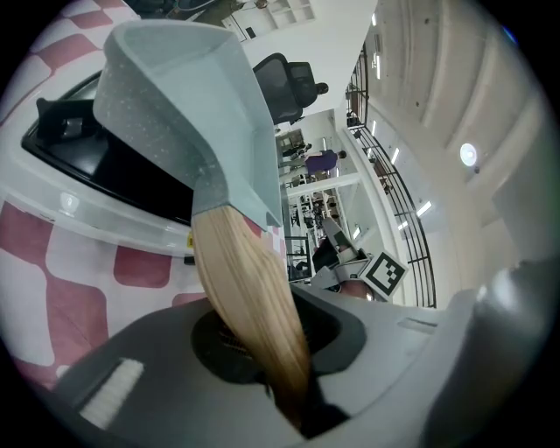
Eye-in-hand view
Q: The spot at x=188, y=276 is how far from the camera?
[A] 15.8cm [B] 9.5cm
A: [A]
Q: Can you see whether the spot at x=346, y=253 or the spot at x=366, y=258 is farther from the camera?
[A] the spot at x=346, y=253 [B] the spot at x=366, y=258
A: [A]
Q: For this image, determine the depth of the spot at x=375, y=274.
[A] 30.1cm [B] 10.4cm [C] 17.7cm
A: [C]
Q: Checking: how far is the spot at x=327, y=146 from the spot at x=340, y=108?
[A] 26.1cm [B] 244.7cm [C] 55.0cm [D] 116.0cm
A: [B]
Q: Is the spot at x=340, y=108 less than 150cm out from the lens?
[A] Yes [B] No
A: [B]
